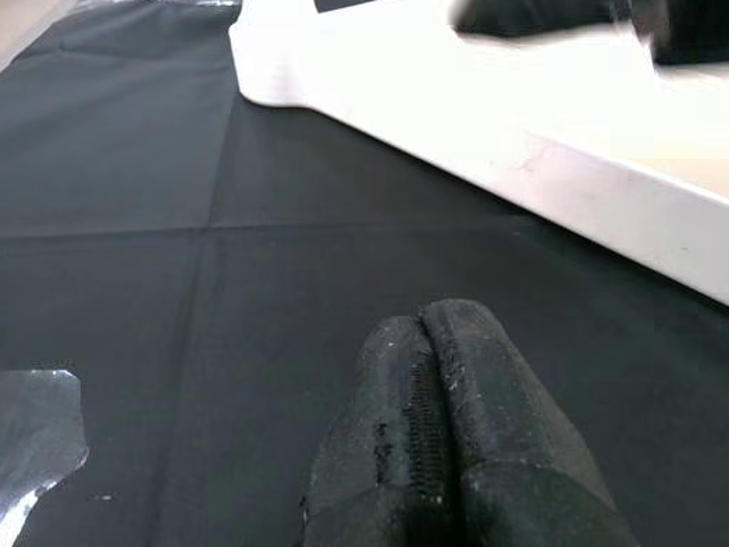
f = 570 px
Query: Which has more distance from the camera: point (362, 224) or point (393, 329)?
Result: Point (362, 224)
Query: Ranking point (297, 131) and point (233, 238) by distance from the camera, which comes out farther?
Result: Point (297, 131)
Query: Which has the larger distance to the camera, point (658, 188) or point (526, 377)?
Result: Point (658, 188)
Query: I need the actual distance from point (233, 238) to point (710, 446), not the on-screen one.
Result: 22.0 cm
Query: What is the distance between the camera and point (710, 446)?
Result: 19.6 cm
